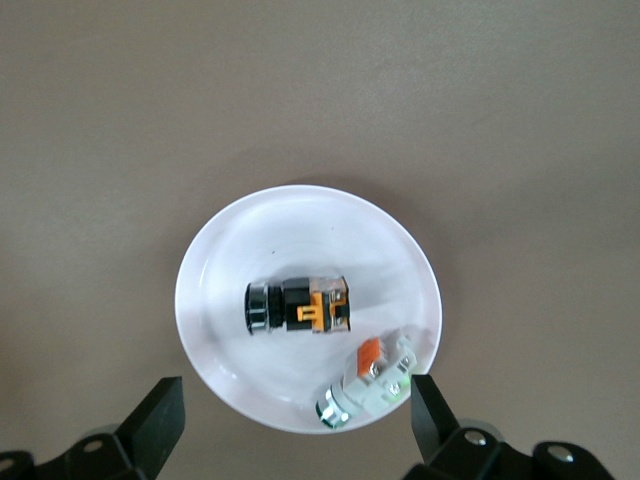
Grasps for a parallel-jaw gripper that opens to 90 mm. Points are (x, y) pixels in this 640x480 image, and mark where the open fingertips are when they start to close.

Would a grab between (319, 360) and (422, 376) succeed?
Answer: Yes

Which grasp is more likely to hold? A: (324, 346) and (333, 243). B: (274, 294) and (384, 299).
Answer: A

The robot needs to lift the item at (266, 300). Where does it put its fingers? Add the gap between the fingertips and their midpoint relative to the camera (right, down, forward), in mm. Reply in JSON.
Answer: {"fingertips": [[240, 295], [367, 291]], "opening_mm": 89, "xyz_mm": [-14, 36, 269]}

